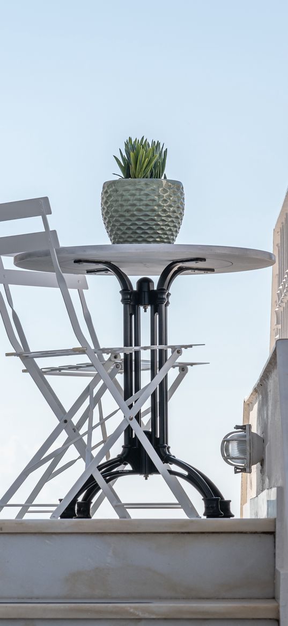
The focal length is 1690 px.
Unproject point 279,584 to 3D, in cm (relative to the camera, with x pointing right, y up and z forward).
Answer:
(33, -66, 409)

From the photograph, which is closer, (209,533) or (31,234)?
(209,533)

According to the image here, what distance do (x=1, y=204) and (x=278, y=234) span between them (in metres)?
3.90

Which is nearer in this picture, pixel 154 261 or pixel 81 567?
pixel 81 567

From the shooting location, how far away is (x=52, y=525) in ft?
14.9

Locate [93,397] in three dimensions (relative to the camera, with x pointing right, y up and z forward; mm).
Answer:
(-186, -307, 6164)

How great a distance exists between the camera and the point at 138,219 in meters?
6.64

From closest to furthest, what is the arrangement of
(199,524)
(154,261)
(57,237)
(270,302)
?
(199,524)
(57,237)
(154,261)
(270,302)

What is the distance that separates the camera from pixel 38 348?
26.7 feet

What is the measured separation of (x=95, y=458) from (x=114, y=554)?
1.21m

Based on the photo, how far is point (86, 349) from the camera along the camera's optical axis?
5.64 m

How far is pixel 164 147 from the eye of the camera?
7.69 m

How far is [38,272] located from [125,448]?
127 cm

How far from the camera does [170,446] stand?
6.71 m

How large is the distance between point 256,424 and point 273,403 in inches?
82.6

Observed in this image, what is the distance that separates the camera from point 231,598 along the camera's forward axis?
14.4 feet

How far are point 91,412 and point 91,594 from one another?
167 cm

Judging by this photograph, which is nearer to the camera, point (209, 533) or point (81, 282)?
point (209, 533)

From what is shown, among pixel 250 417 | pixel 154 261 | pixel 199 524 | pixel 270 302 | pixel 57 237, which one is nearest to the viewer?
pixel 199 524

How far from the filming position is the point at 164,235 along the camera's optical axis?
6.68 meters

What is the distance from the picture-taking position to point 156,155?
22.9ft

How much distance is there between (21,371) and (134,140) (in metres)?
1.07

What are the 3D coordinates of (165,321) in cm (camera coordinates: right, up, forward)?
(9, -3, 678)
